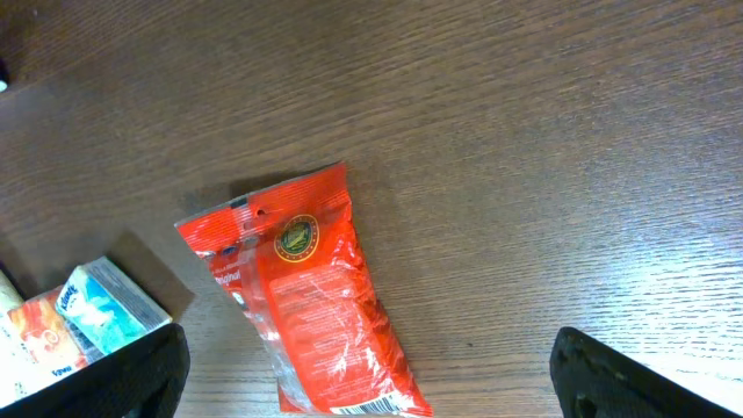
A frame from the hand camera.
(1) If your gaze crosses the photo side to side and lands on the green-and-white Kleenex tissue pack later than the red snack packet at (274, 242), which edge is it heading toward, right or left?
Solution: left
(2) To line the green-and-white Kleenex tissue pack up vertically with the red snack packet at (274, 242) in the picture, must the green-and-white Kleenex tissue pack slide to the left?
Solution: no
